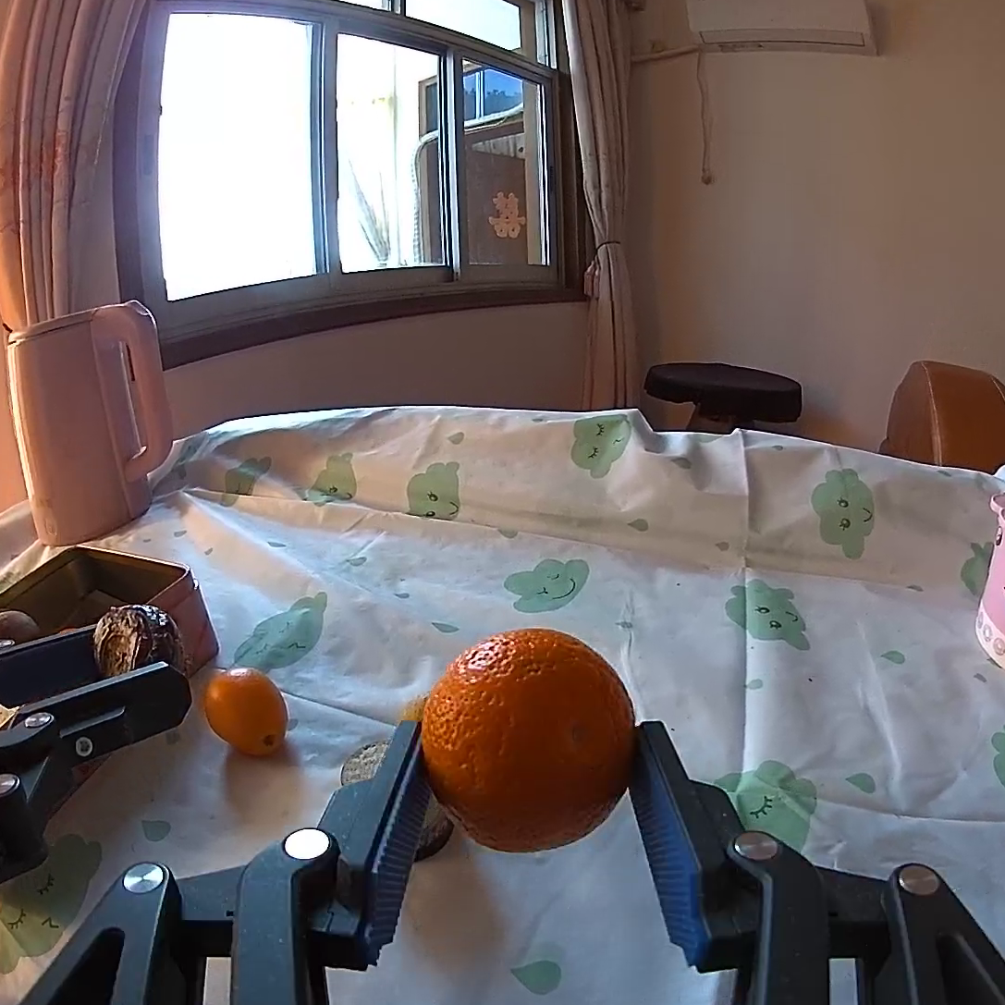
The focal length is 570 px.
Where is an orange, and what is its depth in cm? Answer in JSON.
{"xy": [527, 720], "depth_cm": 10.0}
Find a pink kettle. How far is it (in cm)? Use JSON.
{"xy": [91, 408], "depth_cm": 38.4}
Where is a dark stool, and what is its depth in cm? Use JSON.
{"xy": [732, 395], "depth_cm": 178.2}
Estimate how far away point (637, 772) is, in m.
0.11
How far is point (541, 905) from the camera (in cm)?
15.6
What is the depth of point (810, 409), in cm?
209.2
